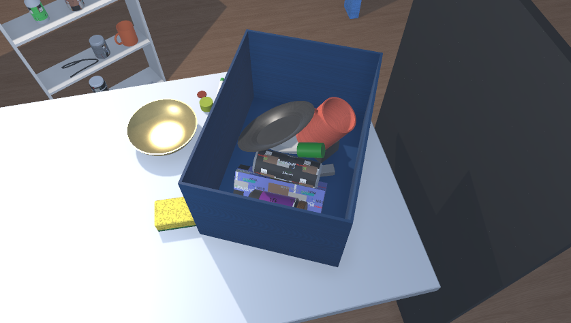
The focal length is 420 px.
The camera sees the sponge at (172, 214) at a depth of eighty-eight centimetres.
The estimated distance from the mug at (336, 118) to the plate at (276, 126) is fourteen centimetres.
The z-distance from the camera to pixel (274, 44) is ninety-three centimetres.
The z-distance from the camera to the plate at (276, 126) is eighty-four centimetres.
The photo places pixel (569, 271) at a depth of one hundred seventy-six centimetres.
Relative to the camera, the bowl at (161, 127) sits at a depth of one hundred four centimetres.
